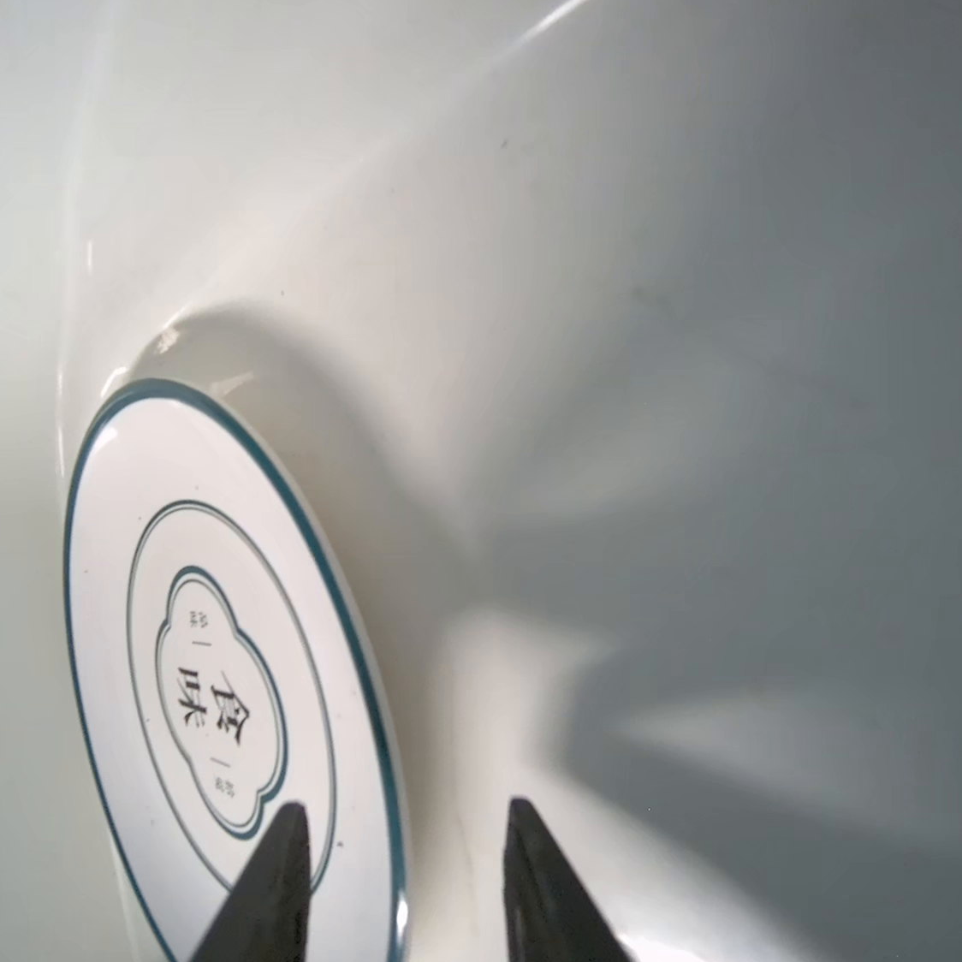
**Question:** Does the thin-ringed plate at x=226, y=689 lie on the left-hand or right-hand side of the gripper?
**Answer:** Left.

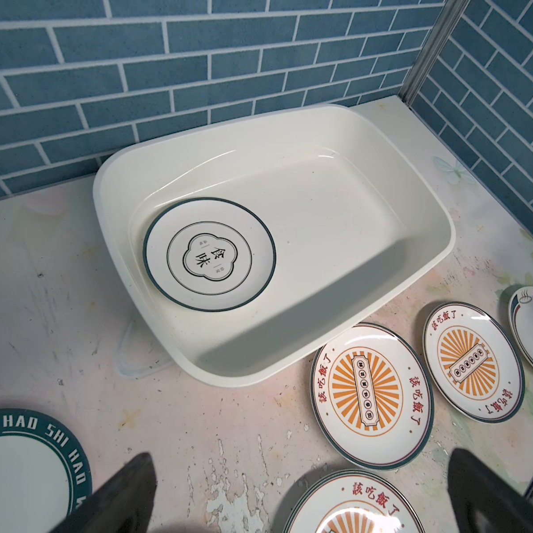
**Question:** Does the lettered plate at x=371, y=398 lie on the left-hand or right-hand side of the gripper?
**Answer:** Right.

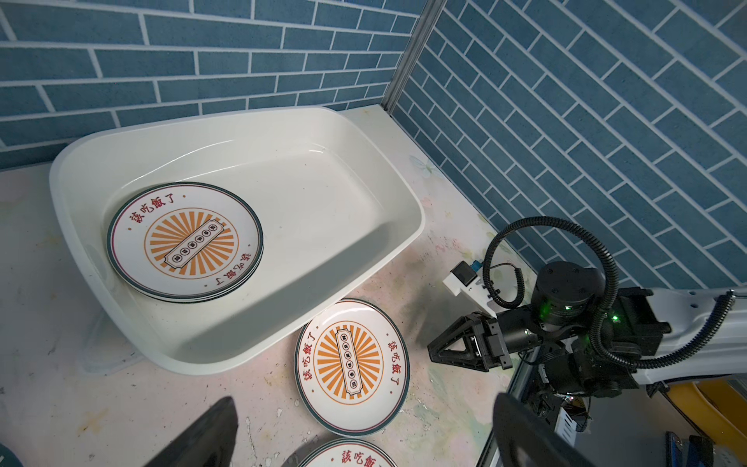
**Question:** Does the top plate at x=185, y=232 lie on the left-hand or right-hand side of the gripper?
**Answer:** Left.

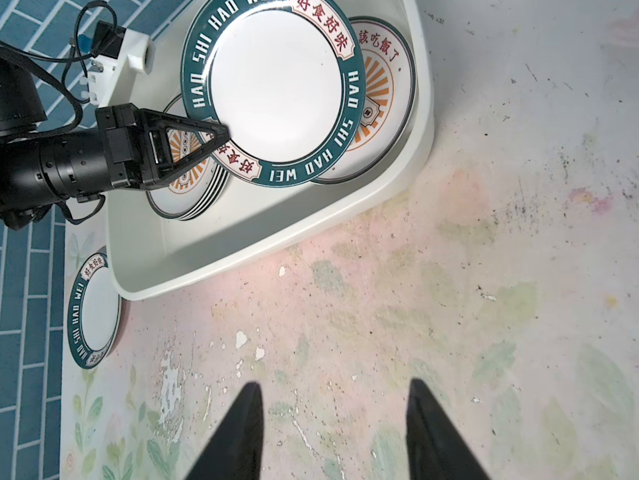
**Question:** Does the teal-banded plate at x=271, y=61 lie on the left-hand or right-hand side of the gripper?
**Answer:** Left.

